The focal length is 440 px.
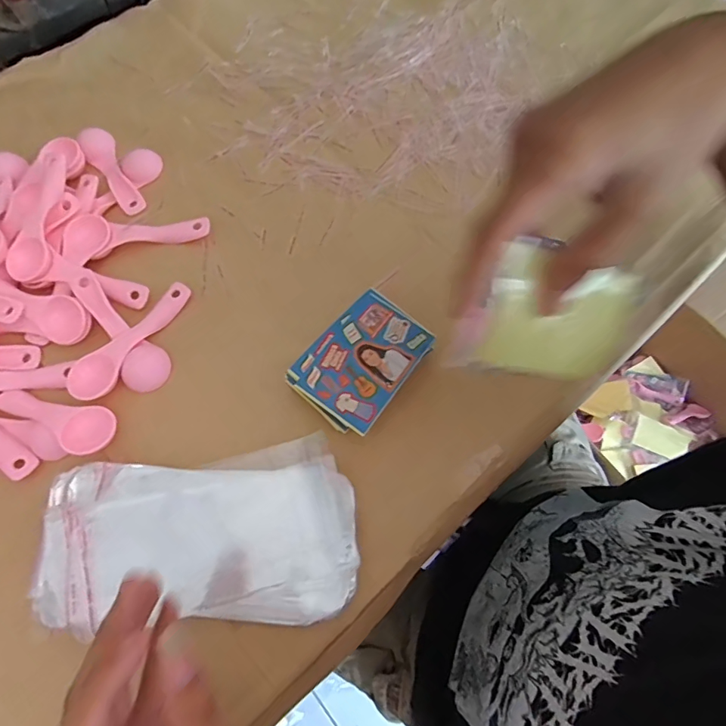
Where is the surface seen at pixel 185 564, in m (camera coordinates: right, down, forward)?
(-0.114, 0.129, 0.285)

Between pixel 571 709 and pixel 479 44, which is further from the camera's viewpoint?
pixel 479 44

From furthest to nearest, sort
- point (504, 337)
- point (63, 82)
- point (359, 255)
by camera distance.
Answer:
point (63, 82)
point (359, 255)
point (504, 337)

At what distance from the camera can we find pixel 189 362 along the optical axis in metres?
0.346

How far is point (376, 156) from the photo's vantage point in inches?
16.08

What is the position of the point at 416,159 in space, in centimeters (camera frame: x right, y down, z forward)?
(4.9, -18.7, 40.8)

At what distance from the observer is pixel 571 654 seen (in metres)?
0.269

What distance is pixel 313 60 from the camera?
447 millimetres

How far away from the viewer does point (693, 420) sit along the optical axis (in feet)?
2.861

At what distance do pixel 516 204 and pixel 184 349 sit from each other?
0.265 metres

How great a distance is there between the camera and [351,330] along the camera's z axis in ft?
1.063

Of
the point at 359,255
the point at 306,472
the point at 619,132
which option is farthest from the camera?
the point at 359,255

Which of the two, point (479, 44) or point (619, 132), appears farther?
point (479, 44)

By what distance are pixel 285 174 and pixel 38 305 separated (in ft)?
0.746

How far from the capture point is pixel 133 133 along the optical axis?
0.422 m

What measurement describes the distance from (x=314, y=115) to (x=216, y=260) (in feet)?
0.577

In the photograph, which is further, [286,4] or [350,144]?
[286,4]

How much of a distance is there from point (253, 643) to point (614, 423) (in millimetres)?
796

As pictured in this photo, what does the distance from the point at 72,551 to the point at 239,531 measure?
0.348ft

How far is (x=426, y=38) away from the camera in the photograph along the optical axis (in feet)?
1.481

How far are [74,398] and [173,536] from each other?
4.98 inches

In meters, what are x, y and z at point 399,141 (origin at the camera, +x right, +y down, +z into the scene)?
(0.034, -0.206, 0.413)

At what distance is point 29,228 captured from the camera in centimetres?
36.0
